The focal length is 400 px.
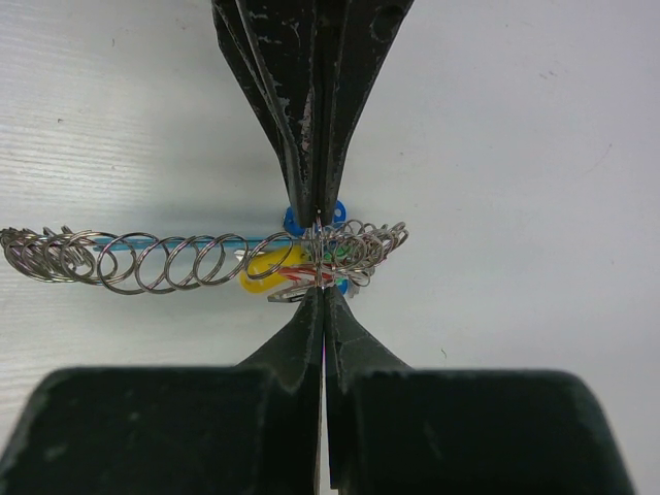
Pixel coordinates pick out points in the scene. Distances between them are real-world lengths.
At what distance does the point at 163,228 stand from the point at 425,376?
0.790 ft

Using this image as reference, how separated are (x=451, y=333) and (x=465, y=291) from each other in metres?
0.04

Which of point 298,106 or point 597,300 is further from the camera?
point 597,300

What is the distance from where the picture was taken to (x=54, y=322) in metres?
0.22

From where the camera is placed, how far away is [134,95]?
0.799 feet

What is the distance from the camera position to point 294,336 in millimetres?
95

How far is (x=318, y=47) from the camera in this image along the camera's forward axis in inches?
3.89

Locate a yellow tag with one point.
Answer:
(263,267)

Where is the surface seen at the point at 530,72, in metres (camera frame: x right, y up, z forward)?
(0.198, 0.174, 0.394)

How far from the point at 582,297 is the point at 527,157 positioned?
6.08 inches

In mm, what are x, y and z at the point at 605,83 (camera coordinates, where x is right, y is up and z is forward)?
(308, 185, 445)

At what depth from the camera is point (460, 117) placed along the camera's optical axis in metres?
0.35

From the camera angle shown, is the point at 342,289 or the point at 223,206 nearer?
the point at 223,206

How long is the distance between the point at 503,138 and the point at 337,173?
0.30 m

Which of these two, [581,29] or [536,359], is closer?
[536,359]

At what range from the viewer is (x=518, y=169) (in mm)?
379

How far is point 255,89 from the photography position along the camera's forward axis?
145mm

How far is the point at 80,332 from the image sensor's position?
0.23 metres
